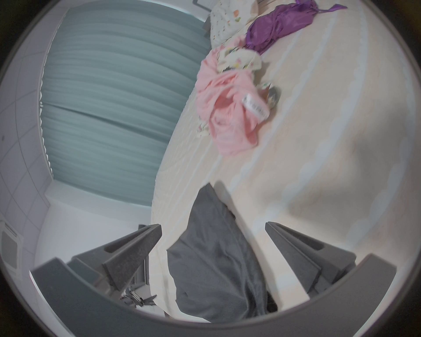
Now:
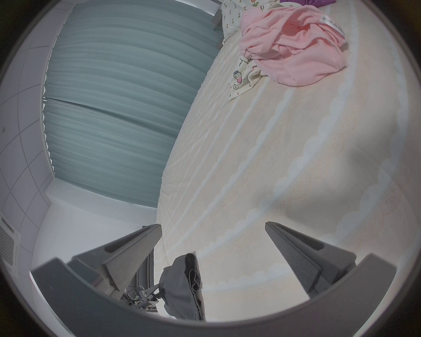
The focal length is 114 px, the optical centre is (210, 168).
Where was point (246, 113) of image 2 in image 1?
[201, 158]
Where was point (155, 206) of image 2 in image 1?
[150, 206]
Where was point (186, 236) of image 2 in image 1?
[169, 235]
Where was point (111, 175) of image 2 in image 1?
[109, 177]
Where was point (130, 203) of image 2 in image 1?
[127, 202]
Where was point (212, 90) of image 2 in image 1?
[193, 114]
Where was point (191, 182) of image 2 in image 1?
[173, 196]
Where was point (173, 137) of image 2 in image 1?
[165, 143]
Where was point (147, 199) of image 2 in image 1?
[143, 199]
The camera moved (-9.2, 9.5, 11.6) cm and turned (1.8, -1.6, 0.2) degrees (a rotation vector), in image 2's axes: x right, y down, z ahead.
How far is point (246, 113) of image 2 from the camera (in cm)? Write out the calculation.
In image 1: (201, 158)
Lens distortion: too large to triangulate
Depth by eye ≈ 21.6 cm
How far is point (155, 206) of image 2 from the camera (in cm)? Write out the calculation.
In image 1: (150, 206)
Lens distortion: too large to triangulate
Depth by eye ≈ 225.9 cm
